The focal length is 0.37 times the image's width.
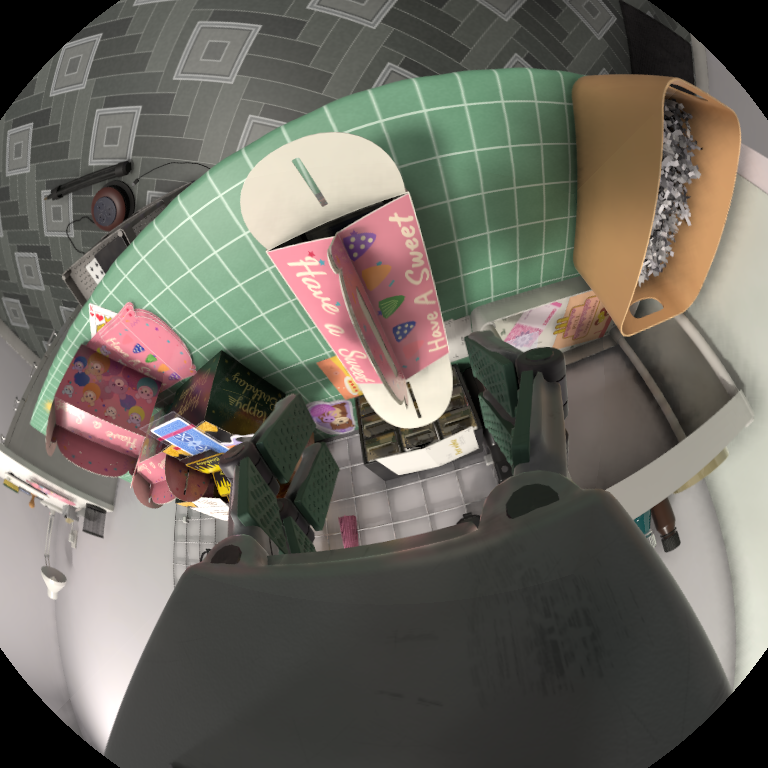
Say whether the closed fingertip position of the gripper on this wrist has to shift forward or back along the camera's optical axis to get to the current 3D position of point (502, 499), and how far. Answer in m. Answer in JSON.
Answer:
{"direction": "back", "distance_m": 0.091}

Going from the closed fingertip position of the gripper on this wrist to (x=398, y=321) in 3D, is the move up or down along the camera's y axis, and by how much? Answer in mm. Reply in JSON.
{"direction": "up", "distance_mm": 56}

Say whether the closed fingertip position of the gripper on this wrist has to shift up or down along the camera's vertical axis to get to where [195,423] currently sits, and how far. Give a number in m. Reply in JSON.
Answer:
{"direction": "down", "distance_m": 0.020}

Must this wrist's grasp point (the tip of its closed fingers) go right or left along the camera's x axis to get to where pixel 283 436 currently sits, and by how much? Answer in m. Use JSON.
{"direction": "left", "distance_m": 0.047}

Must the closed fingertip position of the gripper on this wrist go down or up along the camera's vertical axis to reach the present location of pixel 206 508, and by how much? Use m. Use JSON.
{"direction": "down", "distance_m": 0.113}

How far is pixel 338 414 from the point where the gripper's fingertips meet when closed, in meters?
0.286

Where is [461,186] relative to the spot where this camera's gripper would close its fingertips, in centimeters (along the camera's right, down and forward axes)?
(5.6, -17.5, 5.2)

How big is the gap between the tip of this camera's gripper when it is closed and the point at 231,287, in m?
0.198

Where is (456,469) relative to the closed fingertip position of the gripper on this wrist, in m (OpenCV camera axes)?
(0.094, 0.100, 0.236)

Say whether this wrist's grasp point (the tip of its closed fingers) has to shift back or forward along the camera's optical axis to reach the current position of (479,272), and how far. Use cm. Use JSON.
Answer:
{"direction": "forward", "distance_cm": 12.3}

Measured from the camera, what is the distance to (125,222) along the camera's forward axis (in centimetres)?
44.9

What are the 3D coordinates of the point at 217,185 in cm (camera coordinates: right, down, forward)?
(-12.2, -14.6, 14.4)

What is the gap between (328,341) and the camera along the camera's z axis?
0.187 metres

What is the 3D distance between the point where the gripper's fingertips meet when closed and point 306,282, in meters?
0.088

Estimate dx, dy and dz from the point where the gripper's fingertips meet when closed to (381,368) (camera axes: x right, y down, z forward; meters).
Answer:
(-0.007, -0.025, 0.016)

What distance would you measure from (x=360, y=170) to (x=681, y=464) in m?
0.297

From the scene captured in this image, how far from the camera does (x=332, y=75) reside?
0.423 m

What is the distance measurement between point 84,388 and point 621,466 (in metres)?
0.664

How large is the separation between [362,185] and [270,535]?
5.32 inches

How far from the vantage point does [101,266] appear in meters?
0.361
